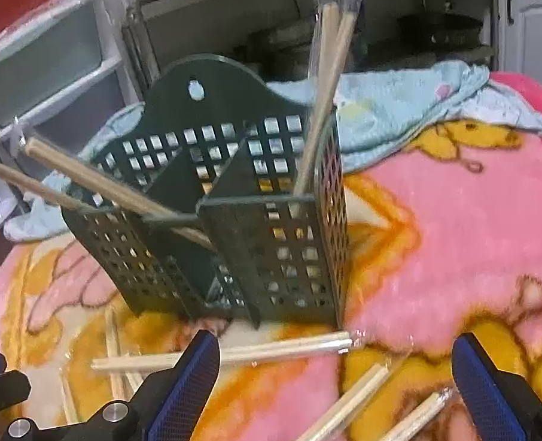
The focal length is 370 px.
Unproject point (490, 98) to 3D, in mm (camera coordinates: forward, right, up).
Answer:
(425, 296, 177)

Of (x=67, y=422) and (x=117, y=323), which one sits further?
(x=117, y=323)

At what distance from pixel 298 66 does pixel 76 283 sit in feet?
2.452

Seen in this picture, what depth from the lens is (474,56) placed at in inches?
41.44

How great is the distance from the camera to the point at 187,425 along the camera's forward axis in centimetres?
8.8

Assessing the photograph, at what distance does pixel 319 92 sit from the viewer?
19.1 cm

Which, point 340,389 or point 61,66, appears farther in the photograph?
point 61,66

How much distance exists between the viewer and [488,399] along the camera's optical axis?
7.5cm

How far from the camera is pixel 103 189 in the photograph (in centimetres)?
18.6

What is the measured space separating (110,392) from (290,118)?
227 mm

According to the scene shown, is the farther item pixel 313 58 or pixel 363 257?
pixel 363 257

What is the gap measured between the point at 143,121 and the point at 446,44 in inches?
45.78

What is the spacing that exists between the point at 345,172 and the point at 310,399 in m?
0.223

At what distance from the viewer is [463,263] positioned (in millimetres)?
235

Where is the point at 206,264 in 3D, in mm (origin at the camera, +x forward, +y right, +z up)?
(244, -44, -29)

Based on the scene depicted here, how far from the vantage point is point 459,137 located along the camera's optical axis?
1.191 ft

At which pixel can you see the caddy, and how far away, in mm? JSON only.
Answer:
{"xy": [225, 216], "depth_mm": 185}

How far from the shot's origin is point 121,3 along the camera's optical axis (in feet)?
2.066
